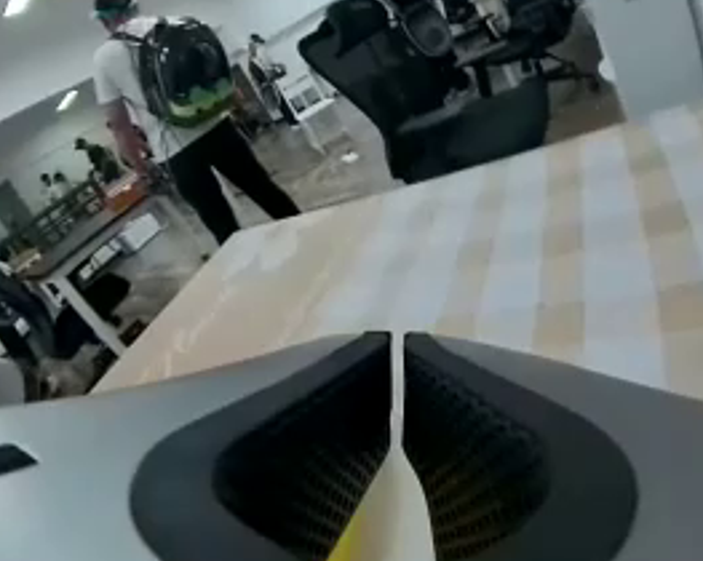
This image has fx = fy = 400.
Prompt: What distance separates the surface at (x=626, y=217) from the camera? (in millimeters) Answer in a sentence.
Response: The z-distance from the camera to the surface at (x=626, y=217) is 236 millimeters.

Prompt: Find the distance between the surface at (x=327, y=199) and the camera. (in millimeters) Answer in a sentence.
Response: In this image, the depth of the surface at (x=327, y=199) is roughly 2599 millimeters.

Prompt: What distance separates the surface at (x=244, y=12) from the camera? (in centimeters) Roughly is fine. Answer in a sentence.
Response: The surface at (x=244, y=12) sits 394 centimeters from the camera.

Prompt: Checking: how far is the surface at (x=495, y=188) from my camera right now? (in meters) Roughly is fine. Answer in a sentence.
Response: Relative to the camera, the surface at (x=495, y=188) sits at a depth of 0.35 meters.

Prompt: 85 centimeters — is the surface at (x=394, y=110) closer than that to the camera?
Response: No

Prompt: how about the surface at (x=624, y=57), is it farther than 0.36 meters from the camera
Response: Yes

